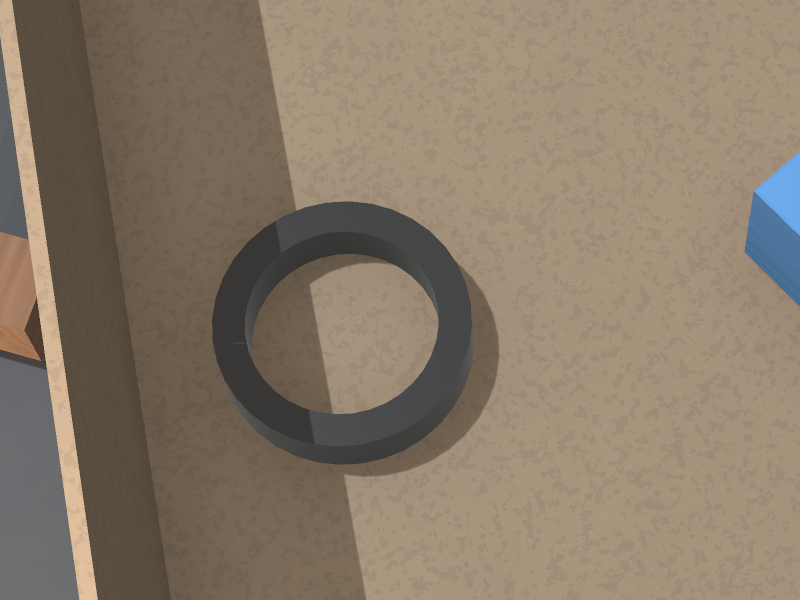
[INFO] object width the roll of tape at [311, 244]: 10 centimeters.
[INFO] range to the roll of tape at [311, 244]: 108 centimeters.
